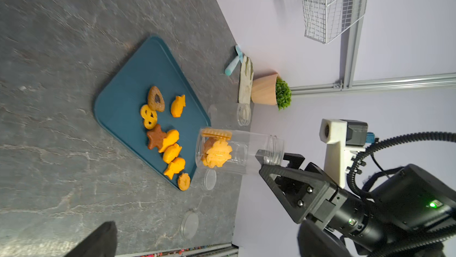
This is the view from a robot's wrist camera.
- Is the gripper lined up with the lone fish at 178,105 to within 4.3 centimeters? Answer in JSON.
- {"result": false}
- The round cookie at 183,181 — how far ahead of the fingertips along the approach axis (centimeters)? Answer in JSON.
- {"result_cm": 28.9}
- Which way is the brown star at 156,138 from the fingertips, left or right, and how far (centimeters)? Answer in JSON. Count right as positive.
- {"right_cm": -9.5}
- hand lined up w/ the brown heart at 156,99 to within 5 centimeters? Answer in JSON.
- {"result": false}
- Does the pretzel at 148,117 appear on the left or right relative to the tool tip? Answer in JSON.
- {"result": "left"}
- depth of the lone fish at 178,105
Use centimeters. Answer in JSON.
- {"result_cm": 42.9}
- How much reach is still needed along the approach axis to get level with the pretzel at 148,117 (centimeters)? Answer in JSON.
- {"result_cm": 27.7}
